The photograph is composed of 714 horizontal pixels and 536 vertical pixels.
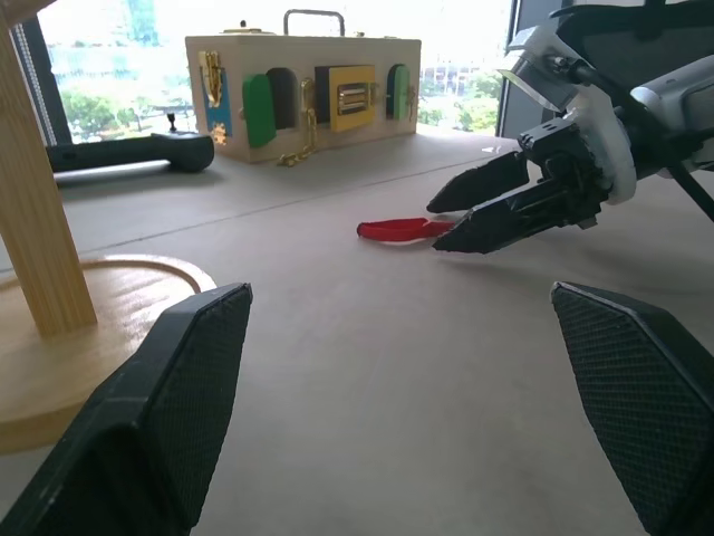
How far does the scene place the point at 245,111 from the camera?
456 millimetres

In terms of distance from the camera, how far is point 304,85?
48.8 centimetres

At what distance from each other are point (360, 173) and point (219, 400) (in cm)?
38.9

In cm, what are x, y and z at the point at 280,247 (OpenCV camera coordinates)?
(-4.8, -1.4, 27.7)

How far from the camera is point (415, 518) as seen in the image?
117 mm

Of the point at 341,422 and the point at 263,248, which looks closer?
the point at 341,422

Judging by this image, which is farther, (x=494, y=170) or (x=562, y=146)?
(x=494, y=170)

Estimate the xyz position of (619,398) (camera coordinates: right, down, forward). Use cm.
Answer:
(4.6, 2.2, 7.6)

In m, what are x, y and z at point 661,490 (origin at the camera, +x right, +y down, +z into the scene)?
(0.046, 0.033, 0.065)

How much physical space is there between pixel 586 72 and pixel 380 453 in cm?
20.9

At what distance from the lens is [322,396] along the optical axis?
0.158 m

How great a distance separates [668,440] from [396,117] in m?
0.586

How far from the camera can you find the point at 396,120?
1.979 feet

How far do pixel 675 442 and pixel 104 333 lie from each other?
0.198m

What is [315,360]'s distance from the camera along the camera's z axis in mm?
177

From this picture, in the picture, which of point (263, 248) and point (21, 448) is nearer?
point (21, 448)

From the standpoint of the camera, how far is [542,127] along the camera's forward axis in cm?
25.4

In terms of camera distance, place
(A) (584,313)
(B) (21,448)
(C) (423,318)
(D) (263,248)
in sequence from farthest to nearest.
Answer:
(D) (263,248), (C) (423,318), (B) (21,448), (A) (584,313)

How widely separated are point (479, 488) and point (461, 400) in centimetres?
3.6

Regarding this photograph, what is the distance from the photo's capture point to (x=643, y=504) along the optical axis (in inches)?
2.74

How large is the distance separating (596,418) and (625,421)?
1.0 centimetres

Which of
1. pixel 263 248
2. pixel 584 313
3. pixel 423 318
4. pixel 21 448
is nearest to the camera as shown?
pixel 584 313

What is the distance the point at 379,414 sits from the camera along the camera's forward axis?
151 mm
